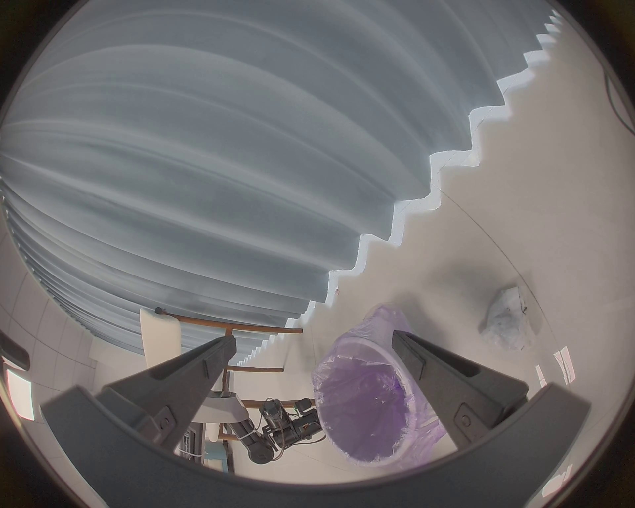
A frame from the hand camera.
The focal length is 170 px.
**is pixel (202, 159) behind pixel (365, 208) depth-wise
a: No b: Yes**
a

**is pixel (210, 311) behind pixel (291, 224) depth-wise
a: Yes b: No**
a

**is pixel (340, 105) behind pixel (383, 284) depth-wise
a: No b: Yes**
a

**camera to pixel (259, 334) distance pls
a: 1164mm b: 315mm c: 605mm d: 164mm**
a

